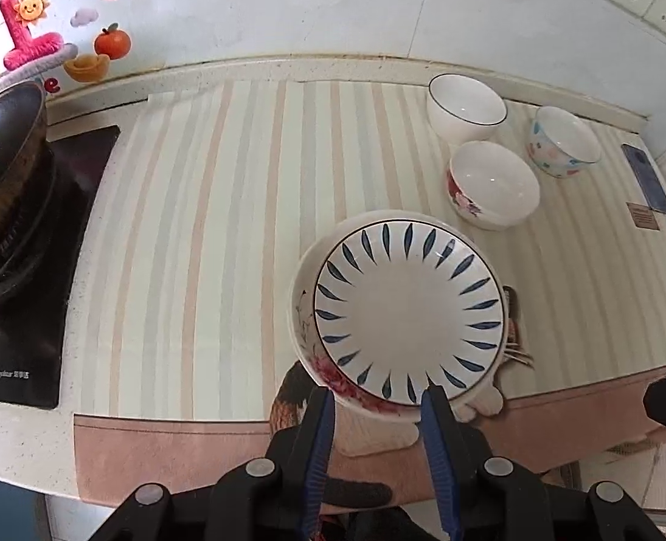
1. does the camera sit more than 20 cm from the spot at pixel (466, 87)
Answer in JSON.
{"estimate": true}
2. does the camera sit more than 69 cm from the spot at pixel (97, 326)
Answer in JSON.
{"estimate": false}
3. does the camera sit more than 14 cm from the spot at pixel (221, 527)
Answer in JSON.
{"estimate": false}
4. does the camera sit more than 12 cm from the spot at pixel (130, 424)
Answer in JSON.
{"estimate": true}
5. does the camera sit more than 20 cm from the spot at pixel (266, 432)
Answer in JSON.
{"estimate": true}
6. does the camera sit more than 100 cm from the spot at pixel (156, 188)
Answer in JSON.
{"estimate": false}
